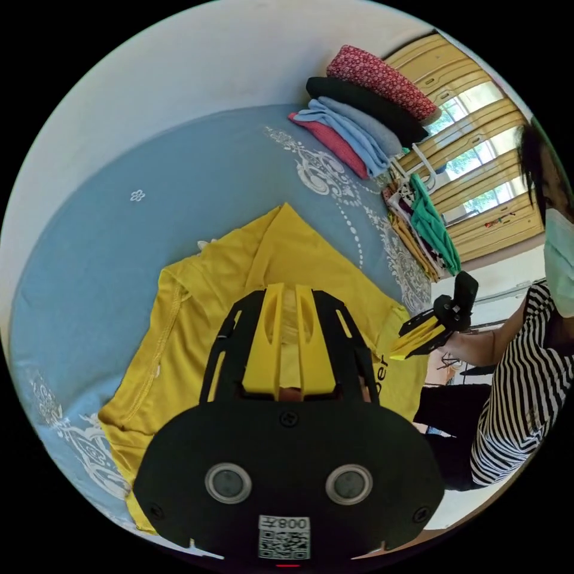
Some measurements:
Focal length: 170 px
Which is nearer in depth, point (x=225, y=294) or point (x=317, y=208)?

point (x=225, y=294)

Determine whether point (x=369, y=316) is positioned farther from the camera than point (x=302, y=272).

yes

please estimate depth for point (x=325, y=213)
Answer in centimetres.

roughly 34.5 centimetres

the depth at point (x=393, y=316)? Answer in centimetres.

roughly 36.9 centimetres

